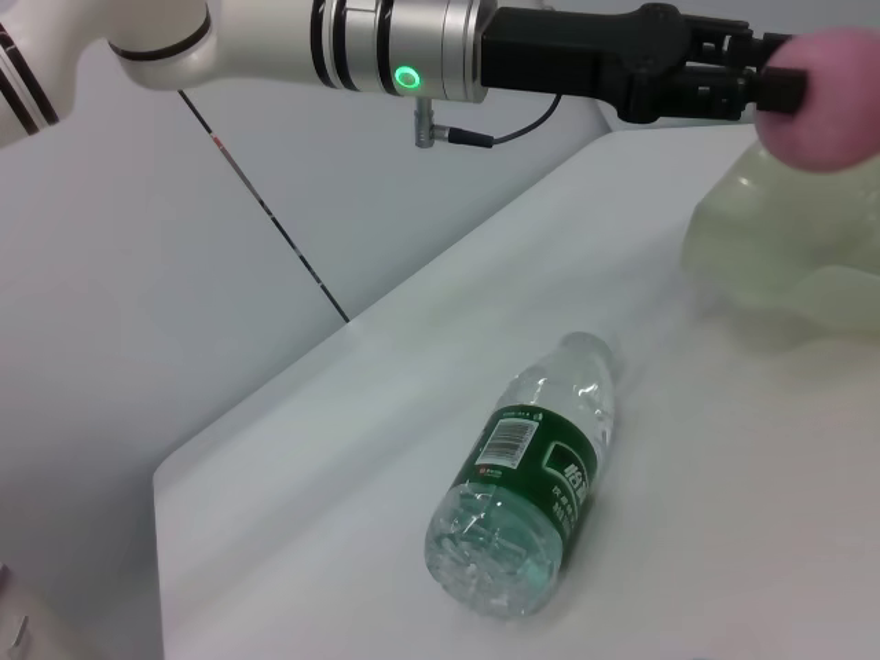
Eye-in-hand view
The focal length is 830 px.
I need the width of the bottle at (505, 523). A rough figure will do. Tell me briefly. Something like 6 centimetres.
